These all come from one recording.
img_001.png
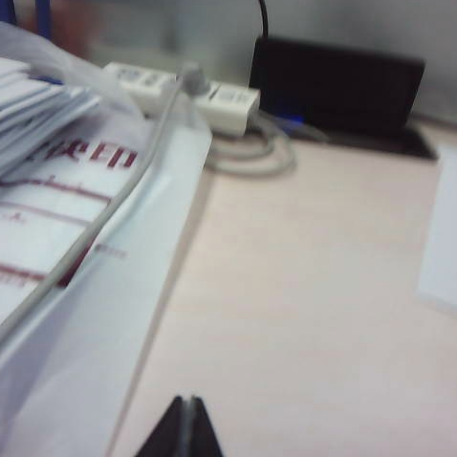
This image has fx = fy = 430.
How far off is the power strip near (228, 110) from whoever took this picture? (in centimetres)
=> 47.9
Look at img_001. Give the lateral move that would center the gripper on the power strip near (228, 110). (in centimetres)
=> right 0.3
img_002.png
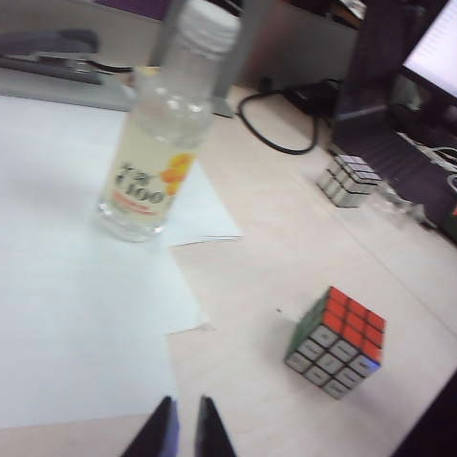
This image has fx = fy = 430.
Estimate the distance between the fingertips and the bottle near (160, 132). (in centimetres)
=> 26.2
